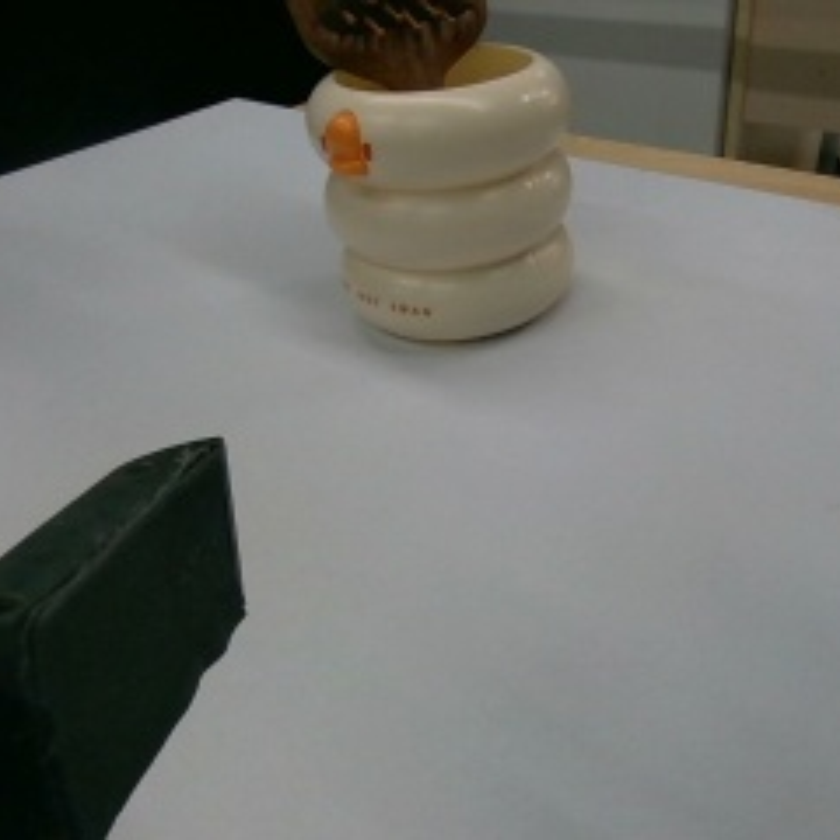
(1) Does the holder fit in 20 centimeters of space side to side? Return a boolean.
Solution: true
(2) How much distance separates the camera from the holder in cm?
Solution: 28.1 centimeters
